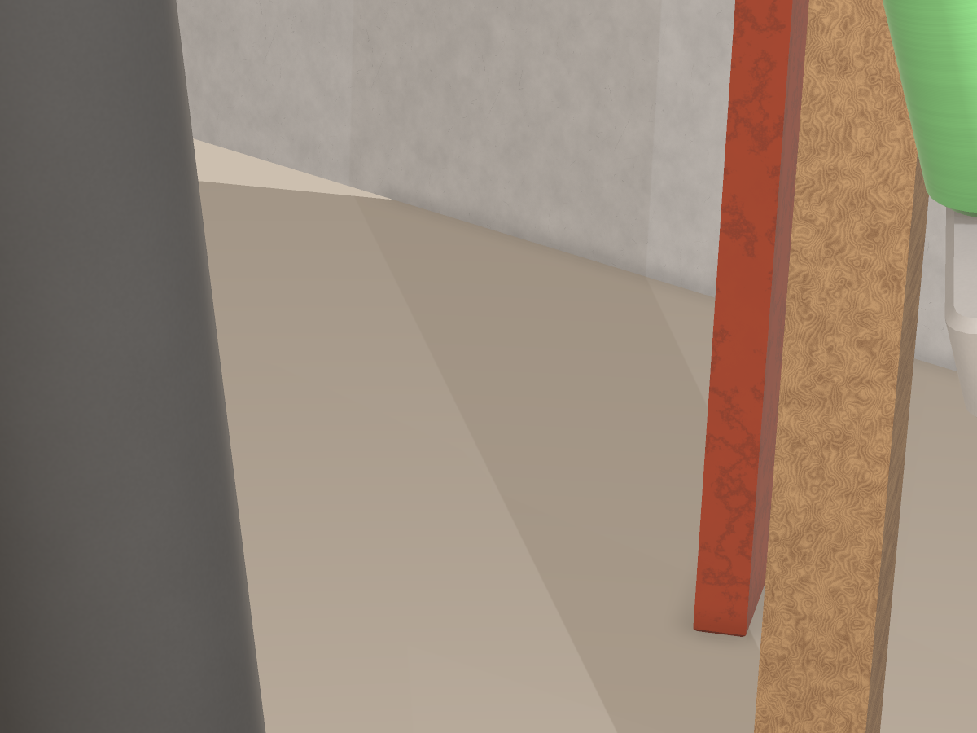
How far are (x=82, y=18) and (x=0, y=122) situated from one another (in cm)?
2.1

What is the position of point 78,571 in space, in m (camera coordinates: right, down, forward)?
(-0.069, 0.035, 0.455)

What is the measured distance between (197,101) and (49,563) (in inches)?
203.39

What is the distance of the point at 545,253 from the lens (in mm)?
4841

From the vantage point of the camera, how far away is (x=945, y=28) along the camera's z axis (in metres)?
0.61

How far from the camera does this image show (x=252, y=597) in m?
3.28

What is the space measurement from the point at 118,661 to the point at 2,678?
21 mm

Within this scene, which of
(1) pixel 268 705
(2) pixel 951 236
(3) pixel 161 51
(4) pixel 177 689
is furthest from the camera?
(1) pixel 268 705

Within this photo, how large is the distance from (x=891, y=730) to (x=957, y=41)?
2.45m

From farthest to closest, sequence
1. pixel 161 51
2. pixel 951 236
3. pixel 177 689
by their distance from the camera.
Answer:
pixel 951 236 → pixel 177 689 → pixel 161 51

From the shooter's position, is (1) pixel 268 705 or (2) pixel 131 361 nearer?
(2) pixel 131 361

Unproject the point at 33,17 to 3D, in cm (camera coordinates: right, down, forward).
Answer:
(-7.1, -5.4, 41.9)

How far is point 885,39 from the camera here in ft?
7.22

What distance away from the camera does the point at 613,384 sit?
13.571 ft

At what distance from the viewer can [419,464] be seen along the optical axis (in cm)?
375.7

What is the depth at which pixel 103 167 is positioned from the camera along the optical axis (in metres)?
0.43

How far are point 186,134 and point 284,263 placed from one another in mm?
4274

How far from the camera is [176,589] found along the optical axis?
0.46m

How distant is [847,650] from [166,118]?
6.486 ft

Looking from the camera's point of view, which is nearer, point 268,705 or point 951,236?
point 951,236

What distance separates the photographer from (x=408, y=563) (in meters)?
3.41

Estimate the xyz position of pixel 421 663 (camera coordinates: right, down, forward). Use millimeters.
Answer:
(-78, 343, 3115)
